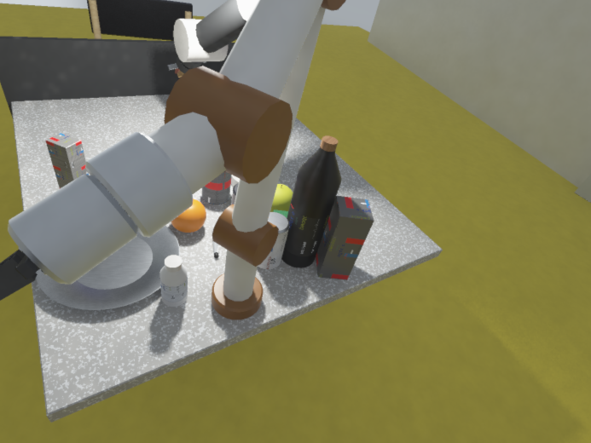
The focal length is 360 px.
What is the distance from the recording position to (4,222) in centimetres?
153.1

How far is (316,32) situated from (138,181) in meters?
0.29

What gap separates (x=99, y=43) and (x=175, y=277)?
930 millimetres

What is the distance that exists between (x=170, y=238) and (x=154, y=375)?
0.973ft

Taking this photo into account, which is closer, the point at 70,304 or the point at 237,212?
the point at 237,212

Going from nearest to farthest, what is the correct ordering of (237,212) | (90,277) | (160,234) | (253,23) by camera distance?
(253,23)
(237,212)
(90,277)
(160,234)

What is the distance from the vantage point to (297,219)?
737 millimetres

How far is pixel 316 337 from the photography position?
1.42 m

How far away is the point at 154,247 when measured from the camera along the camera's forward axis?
0.78m

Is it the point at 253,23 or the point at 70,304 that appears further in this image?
the point at 70,304

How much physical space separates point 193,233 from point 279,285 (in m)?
0.24

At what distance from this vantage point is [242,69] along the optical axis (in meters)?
0.30

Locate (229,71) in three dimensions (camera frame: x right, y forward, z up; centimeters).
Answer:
(-5.7, 30.6, 13.0)

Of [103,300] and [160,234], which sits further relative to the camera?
[160,234]

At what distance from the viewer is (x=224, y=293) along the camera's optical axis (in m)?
0.69

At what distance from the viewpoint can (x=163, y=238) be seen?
0.79m

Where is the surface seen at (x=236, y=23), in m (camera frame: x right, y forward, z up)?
(-0.135, 0.811, 0.456)

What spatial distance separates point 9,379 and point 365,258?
1149 millimetres

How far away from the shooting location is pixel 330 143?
0.65 meters

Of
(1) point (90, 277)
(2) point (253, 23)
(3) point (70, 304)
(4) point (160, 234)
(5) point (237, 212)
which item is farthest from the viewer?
(4) point (160, 234)

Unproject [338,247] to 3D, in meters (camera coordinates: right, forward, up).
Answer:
(0.092, 0.751, -0.055)

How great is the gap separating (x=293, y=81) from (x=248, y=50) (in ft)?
0.45

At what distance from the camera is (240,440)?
109.9cm
